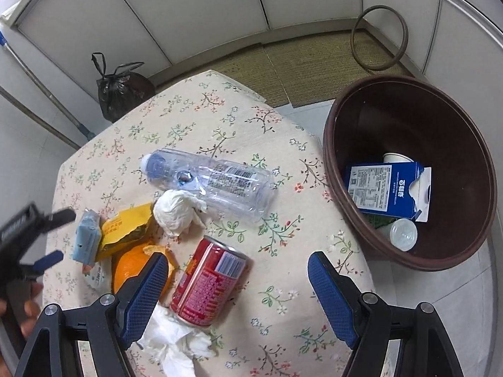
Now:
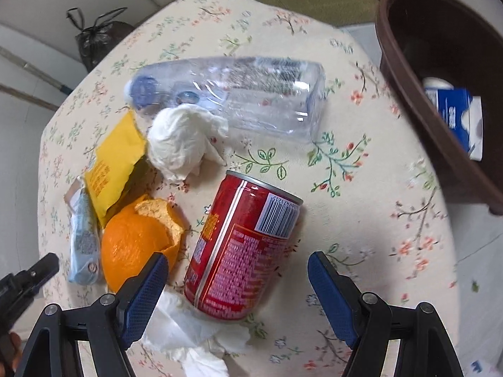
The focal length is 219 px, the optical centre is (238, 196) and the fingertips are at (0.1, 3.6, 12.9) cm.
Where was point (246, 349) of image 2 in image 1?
[208, 353]
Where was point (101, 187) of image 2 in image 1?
[112, 230]
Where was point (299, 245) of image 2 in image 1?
[247, 285]
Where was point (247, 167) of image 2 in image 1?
[219, 232]
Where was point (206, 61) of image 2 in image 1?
[198, 158]
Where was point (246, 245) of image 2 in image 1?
[209, 278]
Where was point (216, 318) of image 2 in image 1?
[189, 322]
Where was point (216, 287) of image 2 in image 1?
[190, 301]
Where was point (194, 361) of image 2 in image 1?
[170, 359]
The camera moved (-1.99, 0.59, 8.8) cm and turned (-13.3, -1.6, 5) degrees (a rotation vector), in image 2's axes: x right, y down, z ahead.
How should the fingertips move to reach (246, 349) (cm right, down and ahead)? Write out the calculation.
Same point in image 1: (208, 353)
Lens distortion: too large to triangulate
Depth ≈ 13.7 cm
Right of the camera ≈ 0.5 cm
Down from the camera ≈ 11.6 cm
From the fingertips = (right, down, depth) - fingertips = (0.5, 11.6, 13.7) - (0.1, 3.6, 12.9) = (0.4, 8.0, 0.8) cm
Between the fingers? no
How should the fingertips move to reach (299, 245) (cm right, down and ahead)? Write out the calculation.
Same point in image 1: (247, 285)
Lens distortion: small
With the camera's turn undone = (247, 285) rotated by (13.3, 1.6, -5) degrees = (258, 229)
Parallax in x = 258 - 299 = -41 px
Pixels from centre = 258 - 238 = 20 px
Depth = (focal length * move right - pixels from centre * move ahead) / parallax = (219 * (-1.99) - 20 * 8.8) / (-41) = (-435.81 - 176) / (-41) = -611.81 / (-41) = 14.9 cm
Right of the camera ≈ 4.3 cm
Down from the camera ≈ 3.4 cm
From the fingertips = (right, down, depth) - fingertips = (4.3, 3.4, 14.9) - (0.1, 3.6, 12.9) = (4.2, -0.2, 2.0) cm
Between the fingers? no
